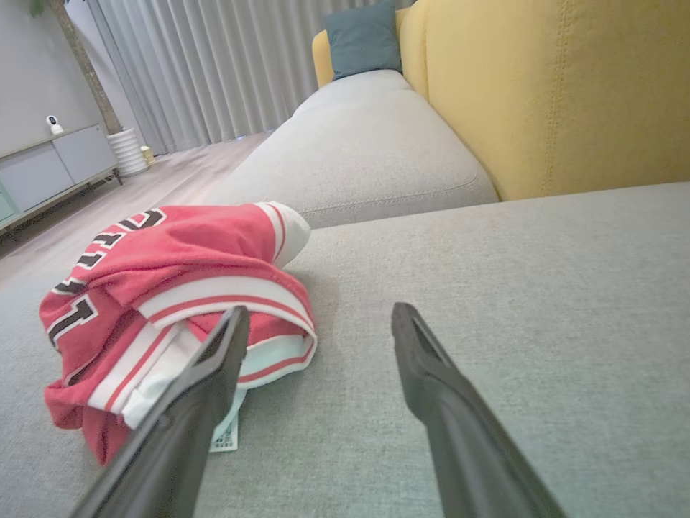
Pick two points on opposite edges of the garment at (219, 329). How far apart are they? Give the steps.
Physical size ≈ 13.7 cm
Edge pixels: (49, 340), (314, 324)
Apparent size = √((314 − 49)² + (340 − 324)²) = 265 px
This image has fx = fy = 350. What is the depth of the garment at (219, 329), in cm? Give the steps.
Depth = focal length × physical size ÷ apparent size = 350 × 13.7 ÷ 265 = 18.1 cm
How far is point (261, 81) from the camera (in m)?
3.37
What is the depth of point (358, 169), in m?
0.61
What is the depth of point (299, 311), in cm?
20.0
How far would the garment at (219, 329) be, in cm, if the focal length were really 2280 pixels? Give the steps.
Depth = focal length × physical size ÷ apparent size = 2280 × 13.7 ÷ 265 = 117.9 cm
